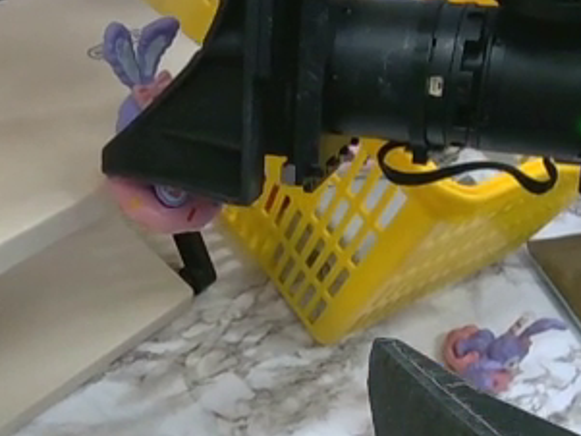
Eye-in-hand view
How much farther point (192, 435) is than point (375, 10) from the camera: 0.251 m.
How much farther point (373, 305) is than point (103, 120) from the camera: 0.182 m.
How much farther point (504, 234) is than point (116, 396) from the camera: 0.098 m.
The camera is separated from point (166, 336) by 0.600 m.
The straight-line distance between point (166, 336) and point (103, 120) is 0.243 m.
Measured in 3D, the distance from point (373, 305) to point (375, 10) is 0.325 m.
